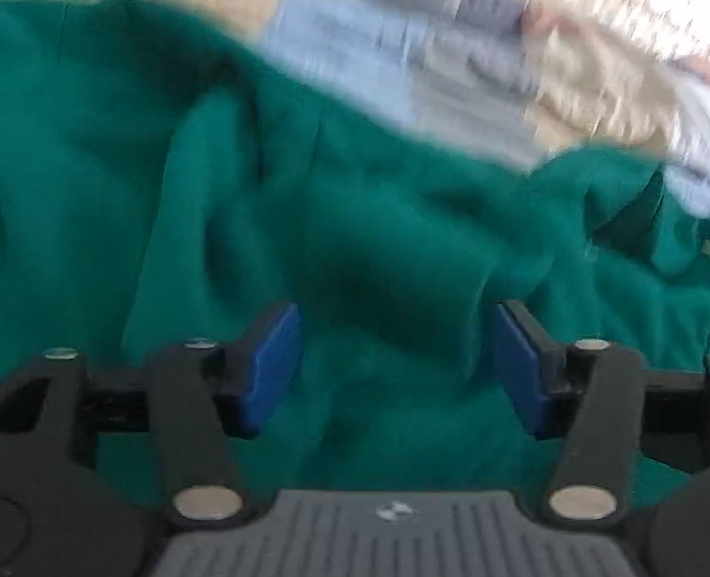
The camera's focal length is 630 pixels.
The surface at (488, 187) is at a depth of 416 millimetres.
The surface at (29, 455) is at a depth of 70 millimetres.
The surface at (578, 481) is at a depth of 68 millimetres.
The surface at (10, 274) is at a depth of 242 millimetres.
